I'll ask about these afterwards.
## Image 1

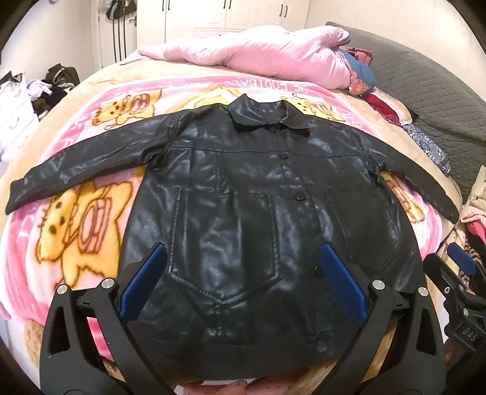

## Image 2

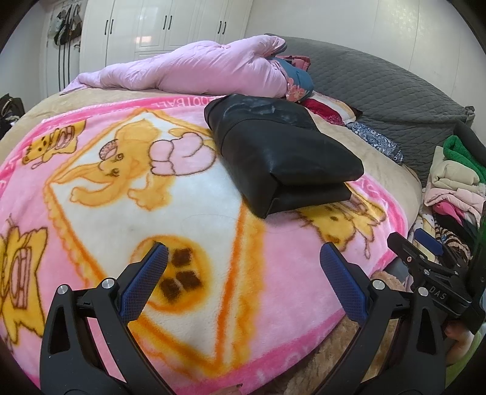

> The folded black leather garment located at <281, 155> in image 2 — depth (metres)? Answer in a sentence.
From the lens, the folded black leather garment located at <281, 155> in image 2 is about 0.235 metres away.
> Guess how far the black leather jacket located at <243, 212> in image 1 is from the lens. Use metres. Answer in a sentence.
The distance from the camera to the black leather jacket located at <243, 212> in image 1 is 0.239 metres.
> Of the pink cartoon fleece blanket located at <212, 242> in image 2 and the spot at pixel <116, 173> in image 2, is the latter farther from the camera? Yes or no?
yes
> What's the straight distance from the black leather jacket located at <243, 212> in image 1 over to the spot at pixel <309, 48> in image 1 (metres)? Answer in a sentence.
A straight line from the black leather jacket located at <243, 212> in image 1 to the spot at pixel <309, 48> in image 1 would be 0.894 metres long.
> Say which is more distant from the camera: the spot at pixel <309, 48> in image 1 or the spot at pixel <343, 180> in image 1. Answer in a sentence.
Between the spot at pixel <309, 48> in image 1 and the spot at pixel <343, 180> in image 1, the object deeper in the scene is the spot at pixel <309, 48> in image 1.
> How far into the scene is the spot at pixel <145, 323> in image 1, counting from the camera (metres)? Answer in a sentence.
The distance from the camera to the spot at pixel <145, 323> in image 1 is 0.137 metres.
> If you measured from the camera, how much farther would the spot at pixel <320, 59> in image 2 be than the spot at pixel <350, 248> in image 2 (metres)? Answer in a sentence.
How much farther the spot at pixel <320, 59> in image 2 is than the spot at pixel <350, 248> in image 2 from the camera: 0.938 metres.
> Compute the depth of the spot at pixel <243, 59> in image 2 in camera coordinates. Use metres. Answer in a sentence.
From where the picture was taken, the spot at pixel <243, 59> in image 2 is about 0.724 metres away.
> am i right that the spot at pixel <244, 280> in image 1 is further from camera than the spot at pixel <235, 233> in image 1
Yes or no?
no
